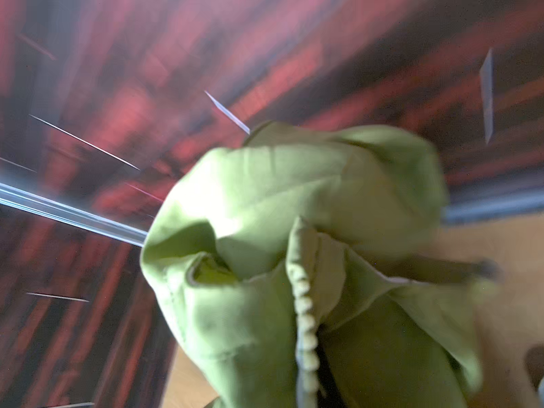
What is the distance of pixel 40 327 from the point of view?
2.103 ft

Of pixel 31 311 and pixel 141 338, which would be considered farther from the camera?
pixel 141 338

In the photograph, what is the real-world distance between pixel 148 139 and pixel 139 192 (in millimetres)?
210

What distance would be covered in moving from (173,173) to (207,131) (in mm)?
141

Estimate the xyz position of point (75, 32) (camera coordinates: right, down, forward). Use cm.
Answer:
(-16.8, -14.0, 21.4)

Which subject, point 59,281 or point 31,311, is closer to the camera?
point 31,311

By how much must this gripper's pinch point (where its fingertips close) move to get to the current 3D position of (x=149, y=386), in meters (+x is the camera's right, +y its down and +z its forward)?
(-0.394, 0.494, 0.679)

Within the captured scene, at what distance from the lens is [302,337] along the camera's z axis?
0.229 ft

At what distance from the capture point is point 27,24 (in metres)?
0.218

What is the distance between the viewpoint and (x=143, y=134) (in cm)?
32.4

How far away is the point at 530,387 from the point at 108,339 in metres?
0.939

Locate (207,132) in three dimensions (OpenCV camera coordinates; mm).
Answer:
(-79, -86, 298)

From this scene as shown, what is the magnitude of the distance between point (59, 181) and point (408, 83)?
0.662 meters

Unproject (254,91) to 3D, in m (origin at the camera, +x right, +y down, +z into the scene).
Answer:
(-0.016, -0.108, 0.234)

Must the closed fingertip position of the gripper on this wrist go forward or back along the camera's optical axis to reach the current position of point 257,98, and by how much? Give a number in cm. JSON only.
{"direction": "forward", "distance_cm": 14.5}

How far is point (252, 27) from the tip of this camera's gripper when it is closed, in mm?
203

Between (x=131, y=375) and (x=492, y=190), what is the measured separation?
101.4 cm

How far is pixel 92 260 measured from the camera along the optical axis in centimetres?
74.0

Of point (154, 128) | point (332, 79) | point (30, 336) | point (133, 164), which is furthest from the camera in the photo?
point (30, 336)

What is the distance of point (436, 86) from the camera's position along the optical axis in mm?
196

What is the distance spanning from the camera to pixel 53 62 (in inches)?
9.68

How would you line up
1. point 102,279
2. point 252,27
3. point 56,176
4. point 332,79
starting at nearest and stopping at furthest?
point 252,27 → point 332,79 → point 56,176 → point 102,279

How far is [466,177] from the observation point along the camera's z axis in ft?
0.979

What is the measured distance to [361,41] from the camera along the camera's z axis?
177mm

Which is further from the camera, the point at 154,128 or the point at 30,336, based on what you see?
the point at 30,336

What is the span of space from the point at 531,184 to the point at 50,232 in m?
1.056

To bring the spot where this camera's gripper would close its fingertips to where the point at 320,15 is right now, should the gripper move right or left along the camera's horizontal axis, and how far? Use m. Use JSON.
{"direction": "right", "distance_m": 0.029}
